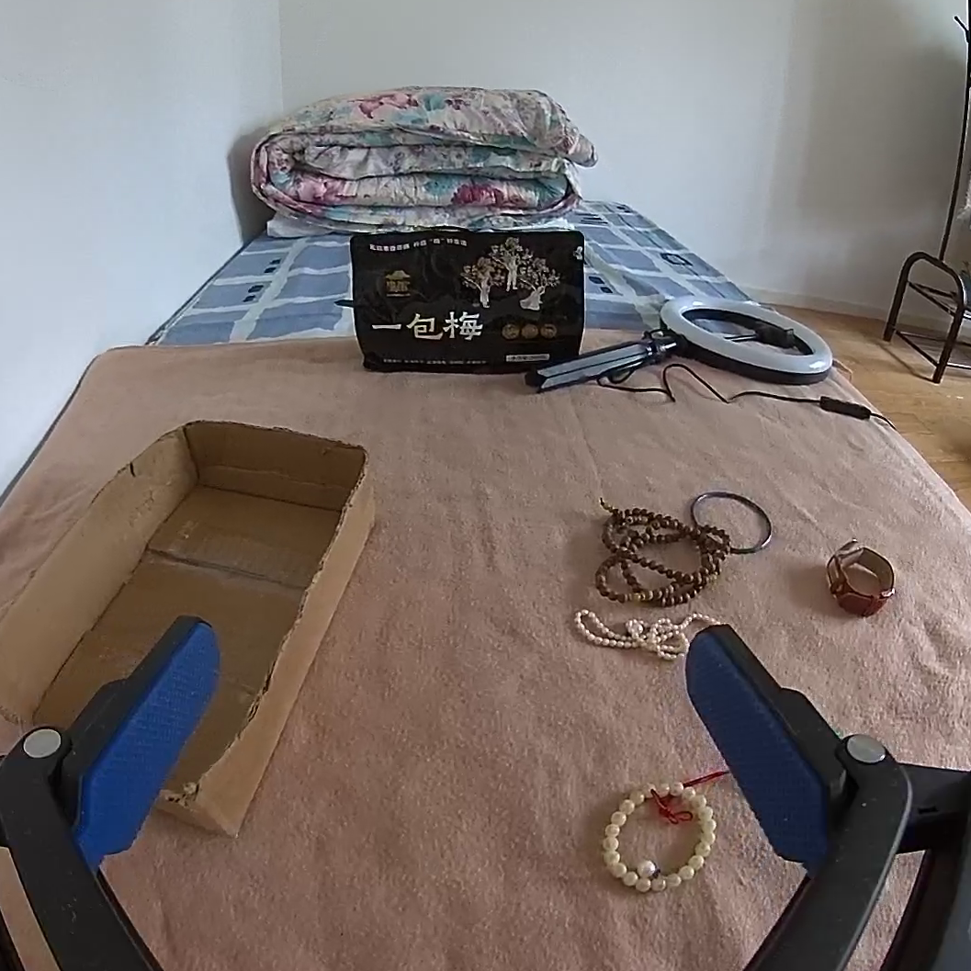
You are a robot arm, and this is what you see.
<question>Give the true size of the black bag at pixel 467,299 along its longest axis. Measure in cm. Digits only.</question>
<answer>23.8</answer>
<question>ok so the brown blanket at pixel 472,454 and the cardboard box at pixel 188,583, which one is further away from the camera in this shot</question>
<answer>brown blanket</answer>
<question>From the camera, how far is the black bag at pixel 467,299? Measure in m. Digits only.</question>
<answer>0.560</answer>
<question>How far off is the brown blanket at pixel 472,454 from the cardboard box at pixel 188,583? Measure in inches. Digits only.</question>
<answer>10.0</answer>
